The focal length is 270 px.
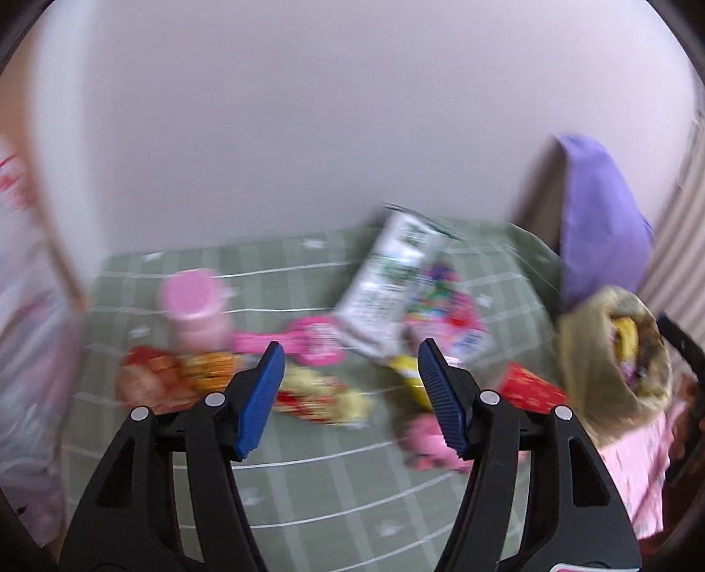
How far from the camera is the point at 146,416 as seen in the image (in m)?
0.058

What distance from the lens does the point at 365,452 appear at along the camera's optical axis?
196 mm

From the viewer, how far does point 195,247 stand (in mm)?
271

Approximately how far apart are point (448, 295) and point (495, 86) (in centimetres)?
25.2

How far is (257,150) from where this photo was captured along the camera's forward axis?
0.217 meters

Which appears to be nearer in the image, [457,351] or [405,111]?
[405,111]

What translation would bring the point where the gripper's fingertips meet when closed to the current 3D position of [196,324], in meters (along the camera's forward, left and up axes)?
(0.042, 0.112, 0.004)

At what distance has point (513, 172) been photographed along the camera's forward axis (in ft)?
1.029

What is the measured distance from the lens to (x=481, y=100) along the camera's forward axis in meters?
0.223

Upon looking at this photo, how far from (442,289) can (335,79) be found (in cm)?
24.3

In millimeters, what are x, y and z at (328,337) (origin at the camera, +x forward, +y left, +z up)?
(250, 21, -51)

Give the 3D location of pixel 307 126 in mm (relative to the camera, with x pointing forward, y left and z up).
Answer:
(213, 39, 142)

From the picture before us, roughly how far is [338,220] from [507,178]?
25.0 centimetres

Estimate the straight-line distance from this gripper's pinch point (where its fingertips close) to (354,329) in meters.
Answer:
0.127

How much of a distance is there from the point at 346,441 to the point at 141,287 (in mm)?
261

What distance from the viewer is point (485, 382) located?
0.897 feet

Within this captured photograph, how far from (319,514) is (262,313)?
197 millimetres

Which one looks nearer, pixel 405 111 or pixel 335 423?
pixel 335 423

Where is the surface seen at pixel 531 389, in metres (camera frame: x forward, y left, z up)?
(0.212, -0.182, -0.107)

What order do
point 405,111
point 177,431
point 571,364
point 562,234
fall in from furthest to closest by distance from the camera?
point 562,234 → point 571,364 → point 405,111 → point 177,431

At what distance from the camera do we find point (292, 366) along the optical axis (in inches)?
8.98

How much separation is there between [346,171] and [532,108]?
0.871 feet

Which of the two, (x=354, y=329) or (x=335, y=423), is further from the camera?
(x=354, y=329)

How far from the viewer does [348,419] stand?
7.89 inches

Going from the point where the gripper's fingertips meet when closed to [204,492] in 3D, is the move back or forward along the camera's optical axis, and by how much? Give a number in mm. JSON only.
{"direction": "back", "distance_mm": 91}

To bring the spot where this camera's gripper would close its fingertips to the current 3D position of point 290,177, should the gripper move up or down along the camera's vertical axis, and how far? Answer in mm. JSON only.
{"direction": "up", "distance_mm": 139}

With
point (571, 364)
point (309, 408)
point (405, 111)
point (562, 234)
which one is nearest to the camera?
point (309, 408)
